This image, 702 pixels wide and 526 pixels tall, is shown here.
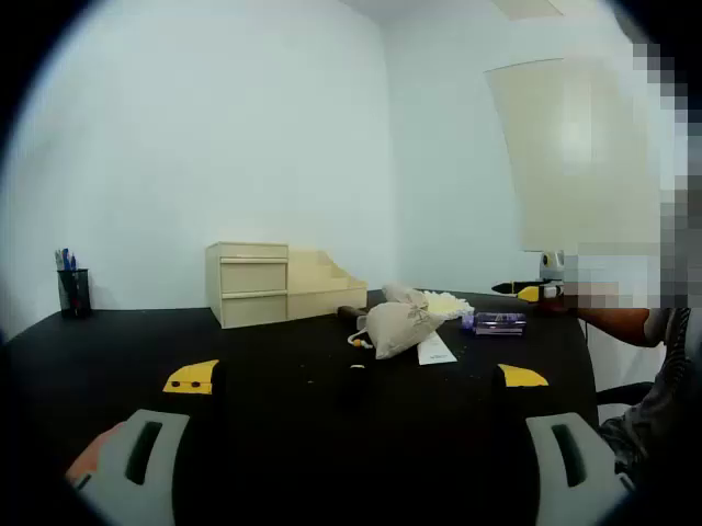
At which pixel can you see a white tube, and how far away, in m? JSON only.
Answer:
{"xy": [437, 349], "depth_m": 0.267}

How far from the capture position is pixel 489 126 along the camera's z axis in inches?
25.54

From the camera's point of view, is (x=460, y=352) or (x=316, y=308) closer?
(x=460, y=352)

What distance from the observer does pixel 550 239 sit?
0.546 meters

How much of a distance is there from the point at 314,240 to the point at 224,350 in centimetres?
49.9

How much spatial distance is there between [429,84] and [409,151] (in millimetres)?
373

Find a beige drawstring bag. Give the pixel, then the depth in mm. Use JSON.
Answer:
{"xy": [400, 323], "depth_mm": 274}

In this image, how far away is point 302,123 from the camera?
0.666m

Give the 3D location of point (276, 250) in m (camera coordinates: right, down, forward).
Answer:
(-0.143, -0.025, 0.409)

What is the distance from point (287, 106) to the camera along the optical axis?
0.623 metres

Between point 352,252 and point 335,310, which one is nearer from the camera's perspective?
point 335,310

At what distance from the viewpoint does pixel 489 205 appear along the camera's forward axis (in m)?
0.695

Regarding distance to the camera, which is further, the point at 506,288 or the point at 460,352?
the point at 506,288

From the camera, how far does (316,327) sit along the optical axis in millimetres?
394

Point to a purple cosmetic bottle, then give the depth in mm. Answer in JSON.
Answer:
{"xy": [499, 322], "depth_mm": 307}

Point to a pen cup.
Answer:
(72,287)

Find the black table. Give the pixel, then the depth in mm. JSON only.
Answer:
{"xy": [274, 416], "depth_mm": 140}

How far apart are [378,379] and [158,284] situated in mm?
527

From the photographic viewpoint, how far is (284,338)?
12.93 inches

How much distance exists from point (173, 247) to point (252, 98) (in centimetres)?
49.9

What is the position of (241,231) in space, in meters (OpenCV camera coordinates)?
(-0.297, -0.084, 0.553)

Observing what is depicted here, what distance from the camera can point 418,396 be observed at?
17.3cm
